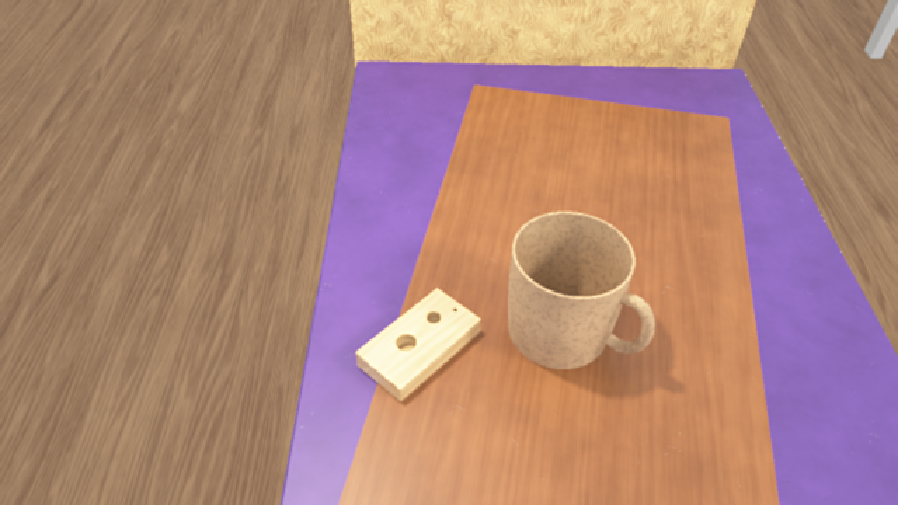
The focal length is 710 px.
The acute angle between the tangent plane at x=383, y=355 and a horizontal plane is 0 degrees.
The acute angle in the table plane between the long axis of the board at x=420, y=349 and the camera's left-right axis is 48 degrees.
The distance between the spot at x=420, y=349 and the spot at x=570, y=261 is 6 inches.
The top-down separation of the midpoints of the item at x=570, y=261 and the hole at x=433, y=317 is 4 inches.
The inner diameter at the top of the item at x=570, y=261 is 4 inches.
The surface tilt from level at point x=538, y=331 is 87 degrees.
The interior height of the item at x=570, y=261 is 4 inches.
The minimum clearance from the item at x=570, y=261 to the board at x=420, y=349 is 1 inch.
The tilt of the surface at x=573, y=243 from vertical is 1 degree.
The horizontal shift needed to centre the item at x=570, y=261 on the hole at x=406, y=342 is 5 inches.
